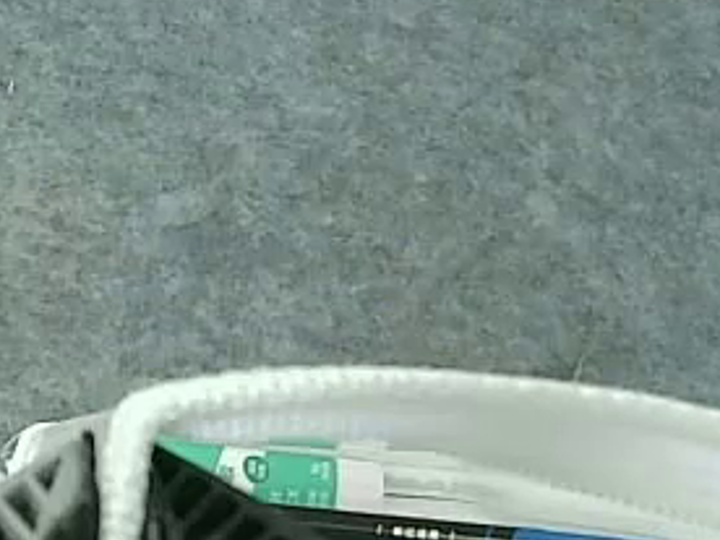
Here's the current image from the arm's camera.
[request] Please determine how far apart the surface at <379, 9> and the surface at <330, 204> are.
A: 4.1 centimetres B: 17.9 centimetres C: 8.6 centimetres
[reply] C
[request] The surface at <436, 418> closer than 40 centimetres to the lens?
A: No B: Yes
[reply] B
[request] Camera distance of the surface at <136, 525>?
A: 21.7 centimetres B: 12.9 centimetres
[reply] B
[request] Give me the depth of the surface at <330, 204>.
A: 38.4 centimetres B: 9.5 centimetres C: 19.1 centimetres
[reply] A
